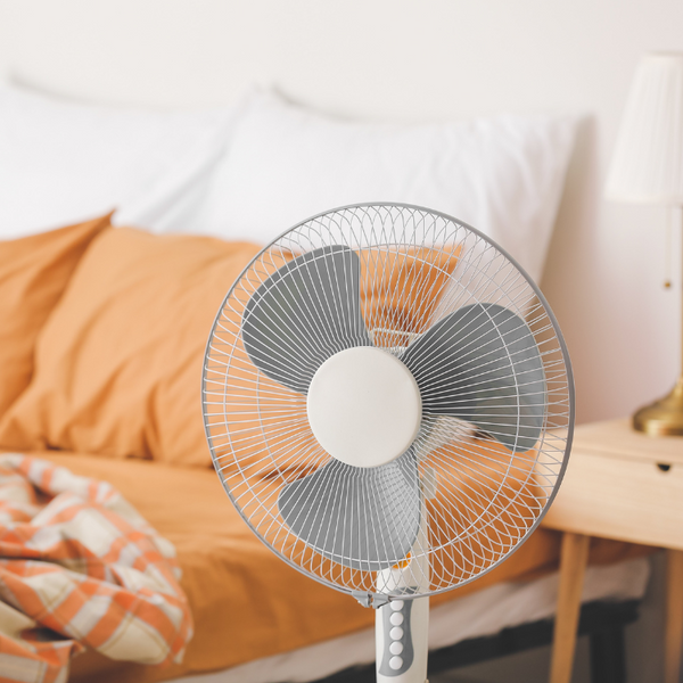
Q: Tell me the distance between the camera and the fan stand pole @ (x=404, y=617). A rough figure will do.
A: Around 1.5m
Q: Could you tell me whether the white fan hub cap @ (x=364, y=406) would fit into a gap 0.24m wide? Write 1 for yes and 0 for no.
A: 1
Q: Determine whether the fan stand pole @ (x=404, y=617) is wider than 0.02m. Write 1 for yes and 0 for no.
A: 1
Q: closest to cam between the white pillow @ (x=391, y=167) and the white fan hub cap @ (x=364, y=406)?
A: The white fan hub cap
Q: In this image, is the gray fan blade @ (x=483, y=373) narrower than 0.08m? Write 1 for yes and 0 for no.
A: 0
Q: Estimate how far from the lens the gray fan blade @ (x=483, y=373) is. A rough figure will do.
A: Around 1.4m
